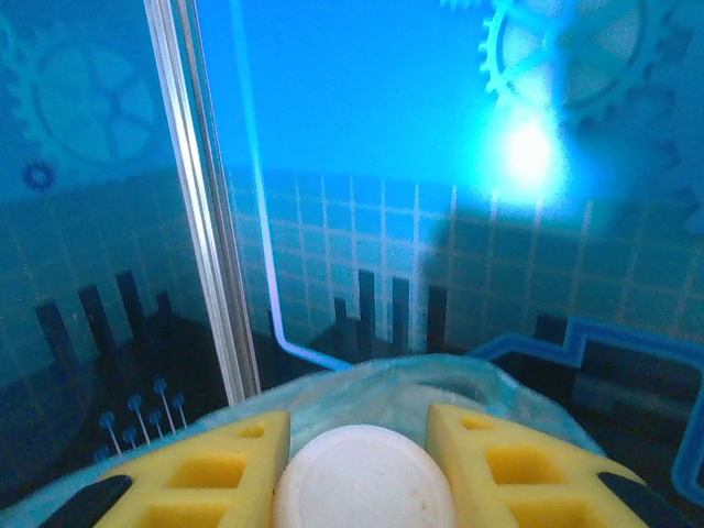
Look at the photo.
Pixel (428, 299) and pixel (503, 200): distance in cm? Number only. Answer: 13.2
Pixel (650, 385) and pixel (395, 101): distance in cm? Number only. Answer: 33.3
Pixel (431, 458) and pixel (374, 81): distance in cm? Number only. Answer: 38.3
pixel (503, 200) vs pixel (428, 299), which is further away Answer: pixel (428, 299)
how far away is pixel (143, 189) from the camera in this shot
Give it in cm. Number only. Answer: 50.4
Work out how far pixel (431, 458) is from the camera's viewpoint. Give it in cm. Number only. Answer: 7.9
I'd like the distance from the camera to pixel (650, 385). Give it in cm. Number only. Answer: 36.1
